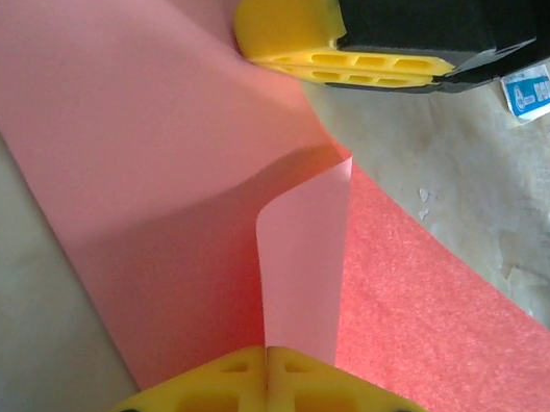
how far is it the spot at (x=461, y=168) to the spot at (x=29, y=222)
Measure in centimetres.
21.7 cm.
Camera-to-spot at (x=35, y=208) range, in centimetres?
8.0 cm.
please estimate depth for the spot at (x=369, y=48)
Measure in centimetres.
10.3 cm.
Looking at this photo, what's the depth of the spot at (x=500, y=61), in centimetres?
12.5 cm.
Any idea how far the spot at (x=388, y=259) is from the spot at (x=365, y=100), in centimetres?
7.1 cm.
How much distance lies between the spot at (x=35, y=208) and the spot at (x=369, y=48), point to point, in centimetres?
8.5 cm.
